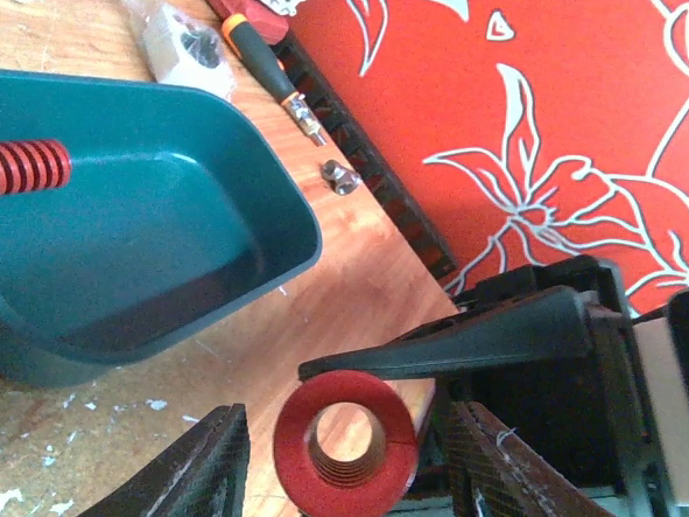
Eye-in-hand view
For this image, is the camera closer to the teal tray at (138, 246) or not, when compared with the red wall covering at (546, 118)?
Yes
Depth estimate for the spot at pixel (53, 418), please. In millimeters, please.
224 mm
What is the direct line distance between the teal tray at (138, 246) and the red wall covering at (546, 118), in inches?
21.7 in
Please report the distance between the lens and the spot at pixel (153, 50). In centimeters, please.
41.4 cm
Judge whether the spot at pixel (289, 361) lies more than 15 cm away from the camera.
Yes
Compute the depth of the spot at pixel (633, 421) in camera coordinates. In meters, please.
0.129 m
